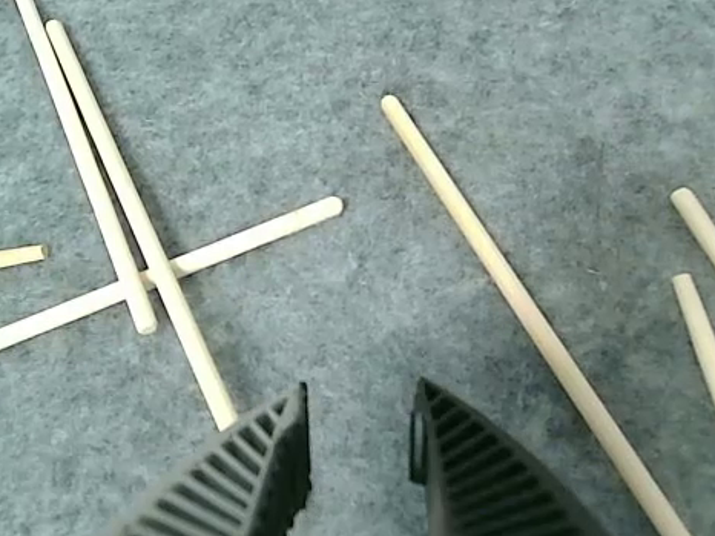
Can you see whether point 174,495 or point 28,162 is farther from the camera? Point 28,162.
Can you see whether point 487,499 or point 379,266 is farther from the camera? Point 379,266.
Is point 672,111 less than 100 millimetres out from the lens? No.
